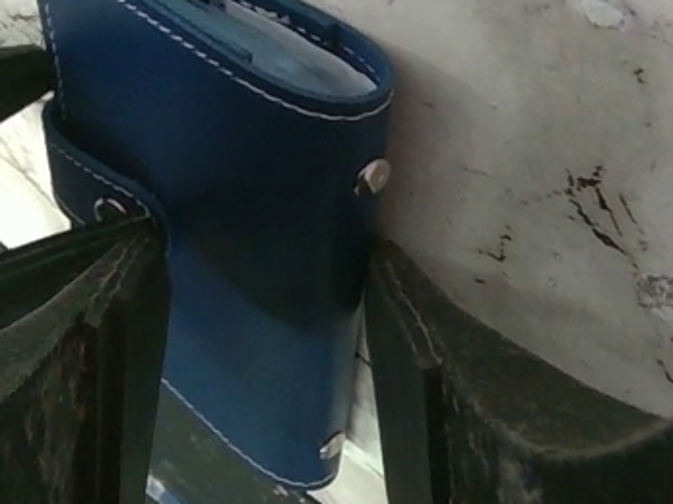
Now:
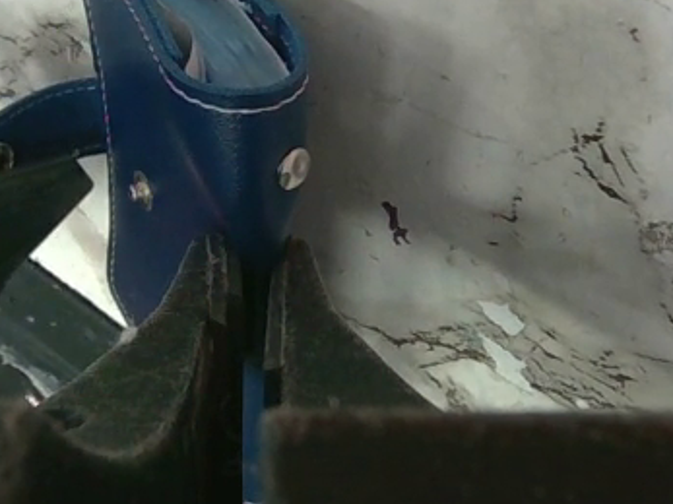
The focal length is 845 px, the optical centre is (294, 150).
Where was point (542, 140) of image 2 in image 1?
[533, 179]
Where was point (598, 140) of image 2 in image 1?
[595, 185]
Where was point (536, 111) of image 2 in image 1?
[528, 148]
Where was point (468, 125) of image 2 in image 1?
[454, 156]
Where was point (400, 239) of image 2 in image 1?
hidden
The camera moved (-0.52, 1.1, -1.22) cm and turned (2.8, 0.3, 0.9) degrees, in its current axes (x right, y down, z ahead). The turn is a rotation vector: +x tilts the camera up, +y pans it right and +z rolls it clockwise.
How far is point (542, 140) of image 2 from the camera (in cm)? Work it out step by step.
Same point in image 1: (533, 179)
Lens distortion: small
Without the rotation = (533, 179) rotated by (-2.8, -0.3, -0.9) degrees = (530, 217)
Shift in y = 217 − 140 = 77 px
Pixels from centre = 217 − 150 = 67 px
Depth = (focal length × move down − pixels from centre × move ahead) / shift = (845 × 1.1 − 67 × (-1.22)) / 77 = (929.5 − (-81.74)) / 77 = 1011.24 / 77 = 13.1 cm
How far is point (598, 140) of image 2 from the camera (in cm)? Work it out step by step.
Same point in image 1: (595, 185)
Lens distortion: small
Without the rotation = (595, 185) rotated by (-2.8, -0.3, -0.9) degrees = (592, 222)
Shift in y = 222 − 140 = 82 px
Pixels from centre = 222 − 150 = 72 px
Depth = (focal length × move down − pixels from centre × move ahead) / shift = (845 × 1.1 − 72 × (-1.22)) / 82 = (929.5 − (-87.84)) / 82 = 1017.34 / 82 = 12.4 cm
